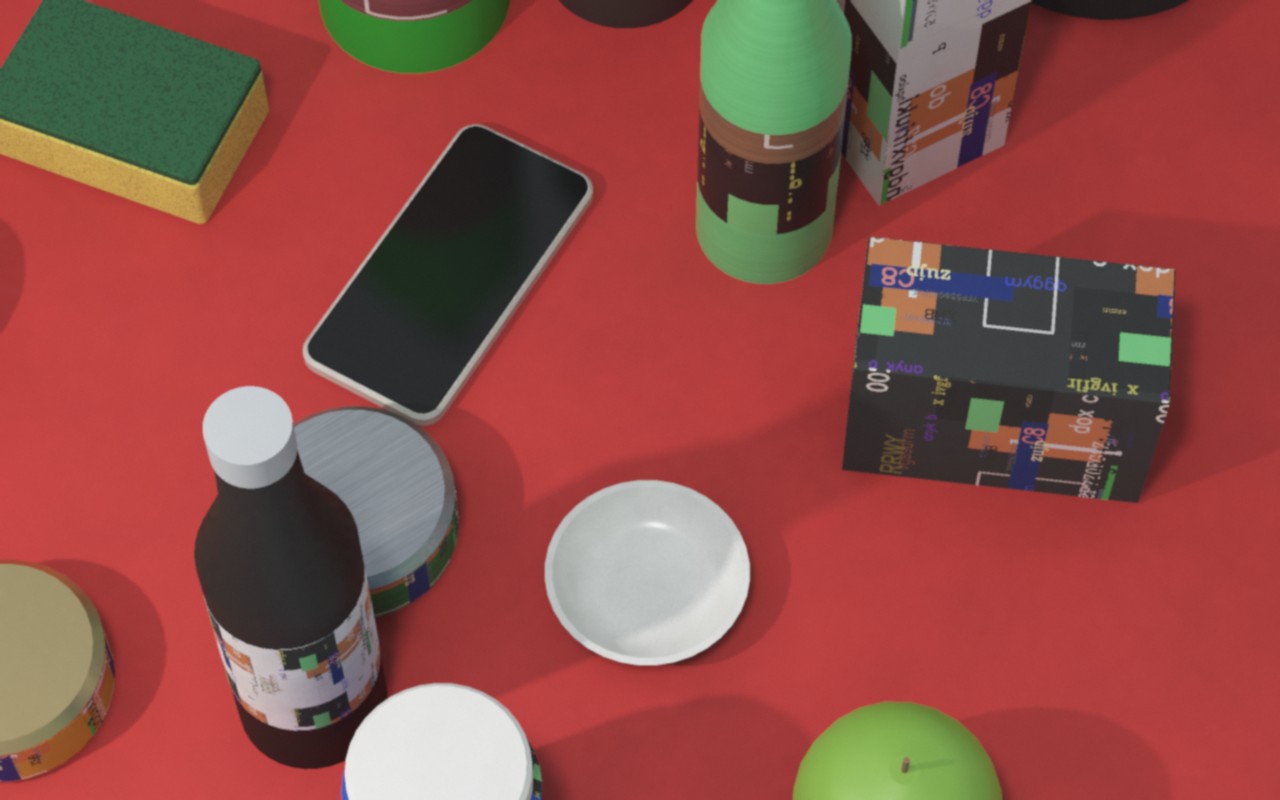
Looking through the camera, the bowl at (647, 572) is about four feet away.
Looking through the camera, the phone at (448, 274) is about four feet away.
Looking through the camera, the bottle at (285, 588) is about four feet away.
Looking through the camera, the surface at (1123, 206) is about four feet away.
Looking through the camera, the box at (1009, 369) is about four feet away.
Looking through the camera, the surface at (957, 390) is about four feet away.
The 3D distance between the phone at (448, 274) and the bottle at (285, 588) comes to one foot.
